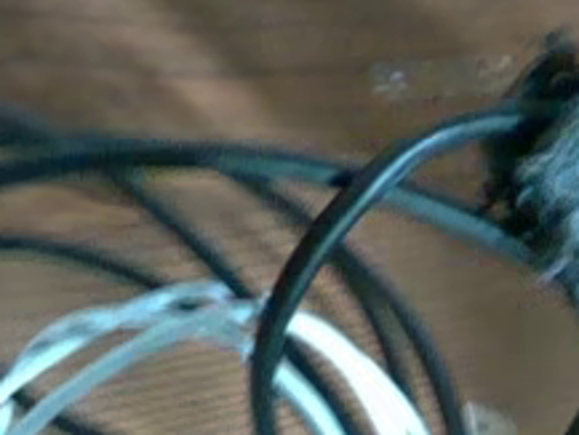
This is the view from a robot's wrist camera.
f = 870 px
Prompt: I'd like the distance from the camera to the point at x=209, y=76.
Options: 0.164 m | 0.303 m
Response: 0.303 m

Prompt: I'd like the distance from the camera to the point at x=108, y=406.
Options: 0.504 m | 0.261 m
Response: 0.261 m

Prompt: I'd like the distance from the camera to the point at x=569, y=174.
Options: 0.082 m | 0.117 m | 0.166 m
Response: 0.117 m

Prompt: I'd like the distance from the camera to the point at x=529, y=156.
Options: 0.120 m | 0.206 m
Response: 0.120 m

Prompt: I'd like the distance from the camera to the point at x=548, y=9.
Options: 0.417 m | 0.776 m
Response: 0.417 m

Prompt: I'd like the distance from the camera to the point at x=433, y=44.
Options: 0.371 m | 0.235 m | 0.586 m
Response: 0.371 m

